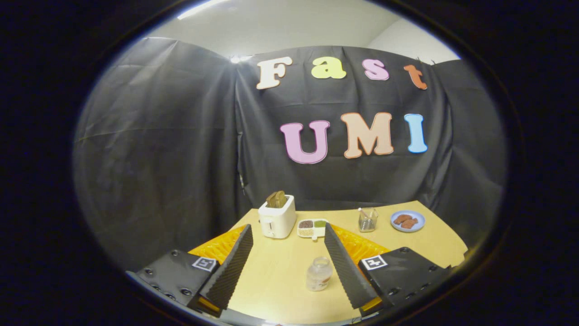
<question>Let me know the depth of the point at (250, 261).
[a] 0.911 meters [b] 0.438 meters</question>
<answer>b</answer>
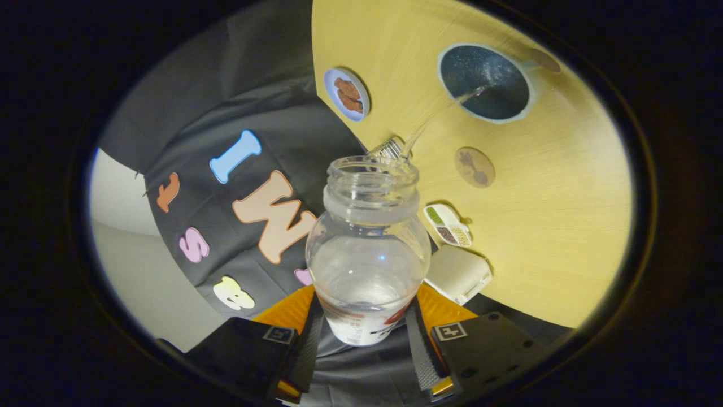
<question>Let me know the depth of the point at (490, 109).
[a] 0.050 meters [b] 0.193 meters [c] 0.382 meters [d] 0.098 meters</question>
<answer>d</answer>
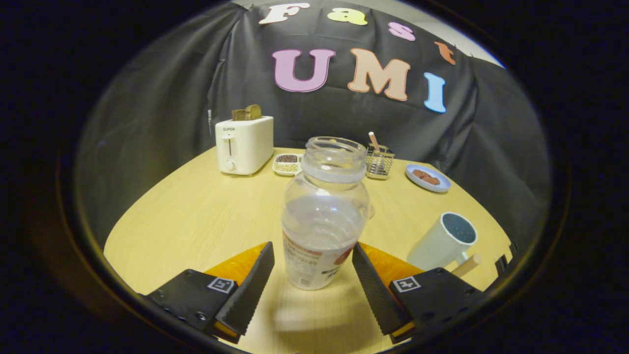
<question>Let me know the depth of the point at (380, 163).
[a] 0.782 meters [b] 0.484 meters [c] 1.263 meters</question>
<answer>b</answer>
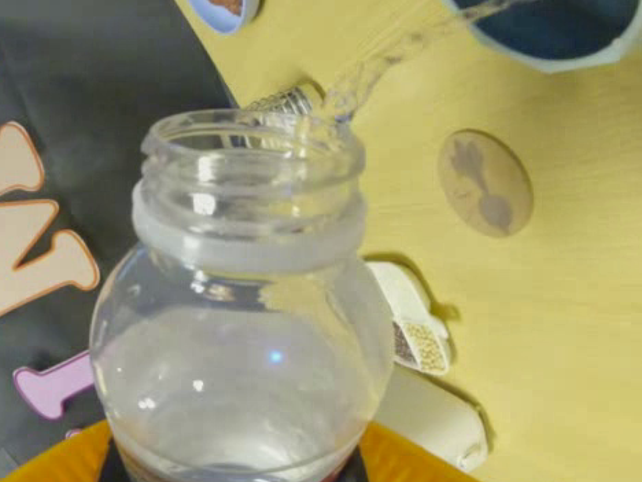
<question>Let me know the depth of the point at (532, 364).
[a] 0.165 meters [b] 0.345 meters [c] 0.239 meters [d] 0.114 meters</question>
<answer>b</answer>
